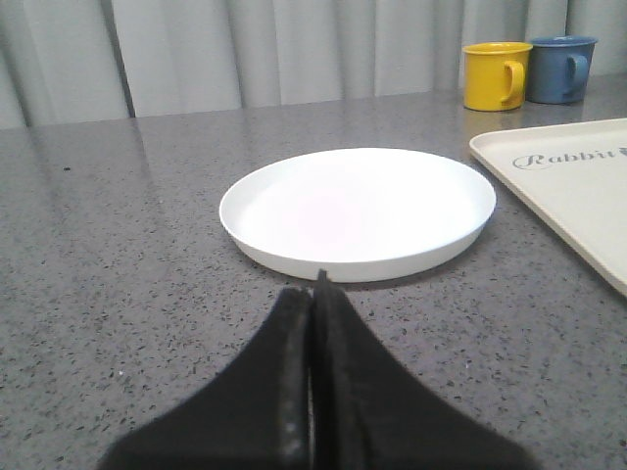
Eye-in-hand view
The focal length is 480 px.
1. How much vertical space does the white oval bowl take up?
0.8 inches
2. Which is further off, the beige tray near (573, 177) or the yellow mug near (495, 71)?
The yellow mug
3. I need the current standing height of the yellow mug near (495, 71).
2.6 inches
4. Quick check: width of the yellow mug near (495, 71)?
2.7 inches
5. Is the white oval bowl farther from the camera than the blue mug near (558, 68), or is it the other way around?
The blue mug
